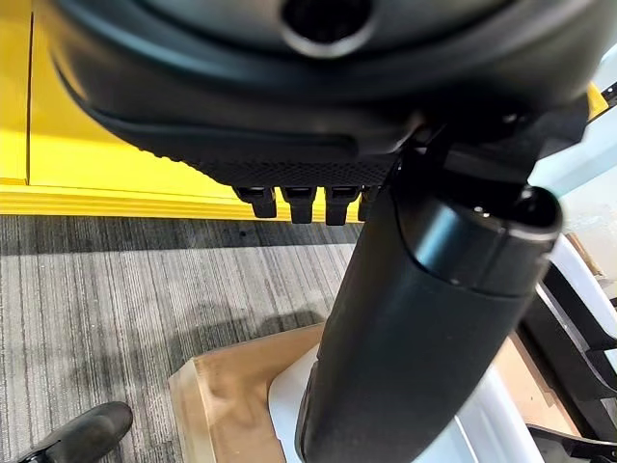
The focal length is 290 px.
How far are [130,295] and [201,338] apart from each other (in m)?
0.151

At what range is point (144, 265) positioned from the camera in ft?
1.918

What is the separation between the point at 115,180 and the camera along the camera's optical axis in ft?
1.309

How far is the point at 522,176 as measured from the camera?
0.226ft

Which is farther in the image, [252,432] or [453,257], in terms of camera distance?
[252,432]

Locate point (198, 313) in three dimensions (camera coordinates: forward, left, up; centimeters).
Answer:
(58.7, 25.0, -14.1)

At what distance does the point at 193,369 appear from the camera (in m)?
0.389

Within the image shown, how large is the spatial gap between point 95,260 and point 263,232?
13.93 inches

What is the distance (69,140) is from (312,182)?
18.57 inches

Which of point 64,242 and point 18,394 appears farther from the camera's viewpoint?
point 64,242

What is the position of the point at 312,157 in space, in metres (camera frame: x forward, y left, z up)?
(0.069, 0.002, 0.020)

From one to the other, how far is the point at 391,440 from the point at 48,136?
51.7 centimetres

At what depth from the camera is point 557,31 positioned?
0.041m

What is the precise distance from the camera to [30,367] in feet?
1.412

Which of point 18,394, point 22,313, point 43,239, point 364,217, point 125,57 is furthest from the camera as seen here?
point 43,239

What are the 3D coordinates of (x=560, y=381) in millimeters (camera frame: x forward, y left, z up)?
(341, -281, -163)

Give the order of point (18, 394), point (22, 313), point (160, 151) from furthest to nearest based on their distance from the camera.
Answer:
point (22, 313) → point (18, 394) → point (160, 151)

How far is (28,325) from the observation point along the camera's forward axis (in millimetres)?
456

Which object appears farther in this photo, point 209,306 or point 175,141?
point 209,306

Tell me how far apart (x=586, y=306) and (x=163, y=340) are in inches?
26.26

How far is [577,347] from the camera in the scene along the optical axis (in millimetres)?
338

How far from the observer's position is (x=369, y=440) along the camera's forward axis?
0.107 meters

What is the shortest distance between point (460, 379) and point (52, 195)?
464 mm
